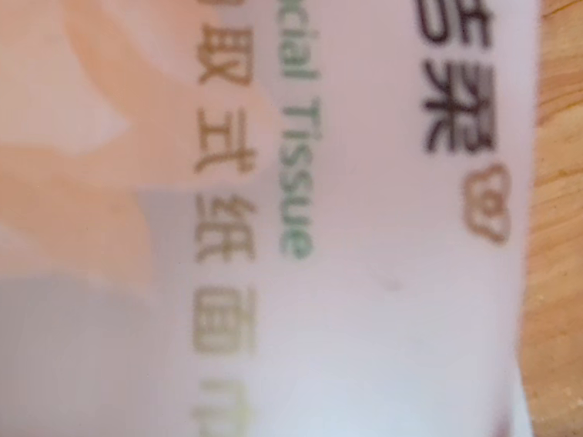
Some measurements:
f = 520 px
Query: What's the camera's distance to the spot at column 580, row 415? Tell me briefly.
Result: The spot at column 580, row 415 sits about 0.243 metres away.
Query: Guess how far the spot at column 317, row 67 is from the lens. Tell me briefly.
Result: Estimated at 0.057 metres.
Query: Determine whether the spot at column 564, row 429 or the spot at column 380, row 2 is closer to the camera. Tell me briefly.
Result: The spot at column 380, row 2 is closer to the camera.
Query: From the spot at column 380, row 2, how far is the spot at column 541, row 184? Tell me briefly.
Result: roughly 0.209 metres
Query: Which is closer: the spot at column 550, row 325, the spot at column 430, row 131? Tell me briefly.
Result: Closer: the spot at column 430, row 131
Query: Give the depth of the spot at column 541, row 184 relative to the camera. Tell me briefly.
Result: 0.249 metres.
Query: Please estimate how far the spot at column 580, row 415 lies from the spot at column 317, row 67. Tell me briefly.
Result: They're about 0.224 metres apart.
